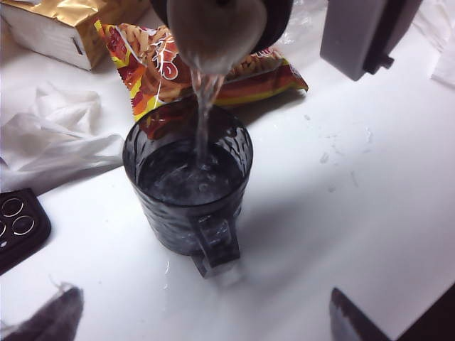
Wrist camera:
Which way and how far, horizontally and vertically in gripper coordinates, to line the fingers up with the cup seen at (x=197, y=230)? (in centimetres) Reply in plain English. To line the gripper up with the cup seen at (x=197, y=230) in its own frame, it should move 1.4 centimetres to the left and 5.0 centimetres down.
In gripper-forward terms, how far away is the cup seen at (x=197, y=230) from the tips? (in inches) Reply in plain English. Projected onto the approach axis, the distance from the fingertips to the cup seen at (x=197, y=230) comes to 3.7 inches.
